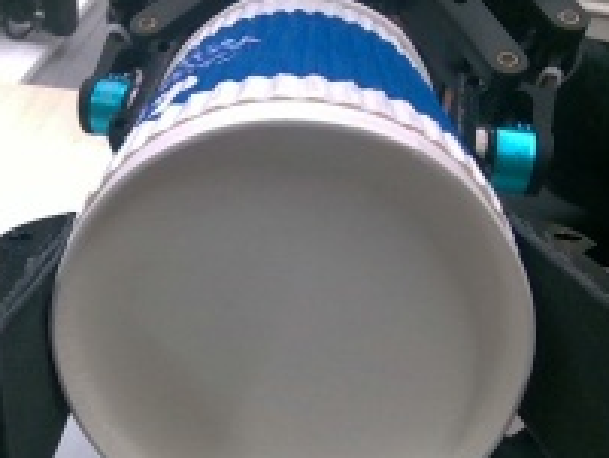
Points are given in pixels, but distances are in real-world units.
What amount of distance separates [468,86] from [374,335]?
0.106 meters

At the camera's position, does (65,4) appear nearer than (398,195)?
No

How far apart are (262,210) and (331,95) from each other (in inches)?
0.62

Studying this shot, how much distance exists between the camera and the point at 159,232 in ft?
0.248

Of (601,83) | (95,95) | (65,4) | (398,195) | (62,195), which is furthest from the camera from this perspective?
(65,4)

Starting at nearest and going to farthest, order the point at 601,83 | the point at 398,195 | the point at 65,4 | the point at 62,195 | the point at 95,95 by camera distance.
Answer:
the point at 398,195
the point at 95,95
the point at 601,83
the point at 62,195
the point at 65,4

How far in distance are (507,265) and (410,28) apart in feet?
0.403

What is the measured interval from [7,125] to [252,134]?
21.00 inches

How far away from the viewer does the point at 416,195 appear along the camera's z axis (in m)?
0.075

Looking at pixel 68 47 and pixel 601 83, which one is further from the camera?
pixel 68 47

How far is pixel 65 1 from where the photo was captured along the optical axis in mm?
1828

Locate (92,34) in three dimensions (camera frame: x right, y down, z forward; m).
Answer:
(-0.660, -0.603, 1.988)

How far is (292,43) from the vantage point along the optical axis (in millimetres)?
94

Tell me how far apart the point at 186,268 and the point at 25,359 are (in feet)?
0.072

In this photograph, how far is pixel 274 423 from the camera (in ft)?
0.274

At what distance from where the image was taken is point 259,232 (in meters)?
0.076

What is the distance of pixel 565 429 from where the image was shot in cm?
8.6

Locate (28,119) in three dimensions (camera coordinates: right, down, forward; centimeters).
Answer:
(-24.0, -9.5, 54.8)

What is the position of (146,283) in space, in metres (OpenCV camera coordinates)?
(-0.019, 0.007, 0.078)

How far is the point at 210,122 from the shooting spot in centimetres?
7.3

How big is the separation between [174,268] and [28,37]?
2002 millimetres

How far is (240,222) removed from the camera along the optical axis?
0.076 metres
